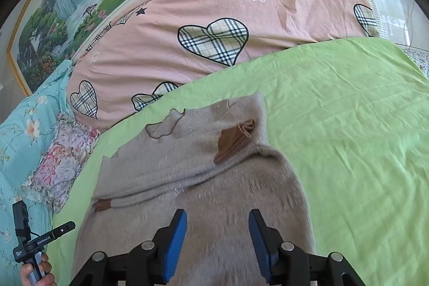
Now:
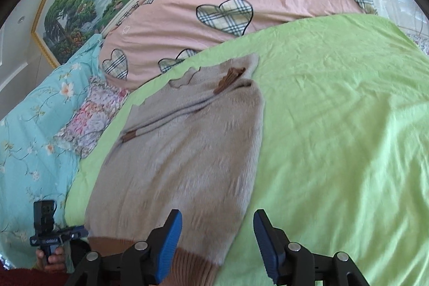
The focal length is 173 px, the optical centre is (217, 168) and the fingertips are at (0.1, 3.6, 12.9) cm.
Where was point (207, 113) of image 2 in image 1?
[209, 197]
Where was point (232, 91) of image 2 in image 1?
[244, 164]
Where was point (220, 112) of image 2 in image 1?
[234, 205]
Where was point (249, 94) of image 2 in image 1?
[280, 179]
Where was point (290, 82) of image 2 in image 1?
[329, 153]
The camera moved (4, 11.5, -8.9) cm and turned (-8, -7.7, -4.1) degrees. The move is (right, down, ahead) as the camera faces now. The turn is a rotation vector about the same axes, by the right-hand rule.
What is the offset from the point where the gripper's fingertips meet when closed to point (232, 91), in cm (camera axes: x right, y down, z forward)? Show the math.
Same point in image 1: (244, 164)
Lens distortion: too large to triangulate
Estimated depth ≈ 30.7 cm
Right of the camera ≈ 2.9 cm
Down from the camera ≈ -14.8 cm
Offset = (right, down, depth) − fingertips = (2.9, -14.8, 30.7) − (0.1, 3.6, 12.9) = (2.8, -18.4, 17.8) cm
Would the fingertips close on that exact spot? no
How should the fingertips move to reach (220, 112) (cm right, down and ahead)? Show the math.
Same point in image 1: (234, 205)
Lens distortion: small
Corrected for the turn = (234, 205) rotated by (8, 7.7, 4.1) degrees = (255, 183)
Shift in y = 183 − 112 = 71 px
Pixels from centre = 183 − 168 = 15 px
Depth = (focal length × move down − pixels from centre × move ahead) / shift = (173 × 11.5 − 15 × (-8.9)) / 71 = (1989.5 − (-133.5)) / 71 = 2123 / 71 = 29.9 cm
Right of the camera ≈ 0.6 cm
Down from the camera ≈ -10.1 cm
Offset = (right, down, depth) − fingertips = (0.6, -10.1, 29.9) − (0.1, 3.6, 12.9) = (0.5, -13.7, 17.0) cm
Would the fingertips close on that exact spot? no
